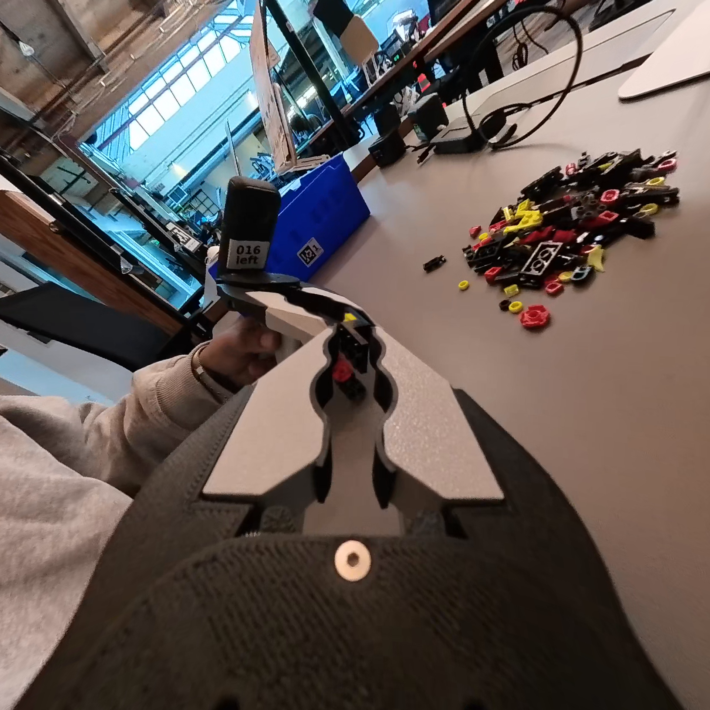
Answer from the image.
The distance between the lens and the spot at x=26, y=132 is 419.0 cm.
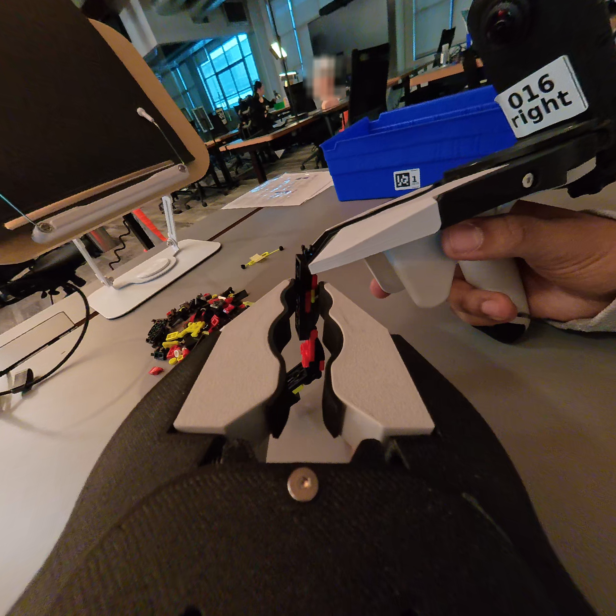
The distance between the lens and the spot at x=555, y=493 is 12.6 cm.
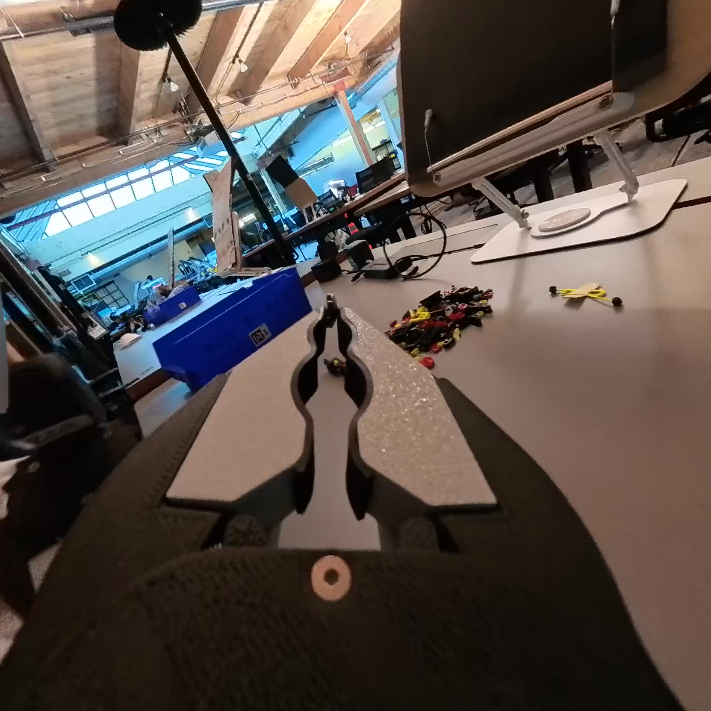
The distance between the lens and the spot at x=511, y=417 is 25.1 cm.
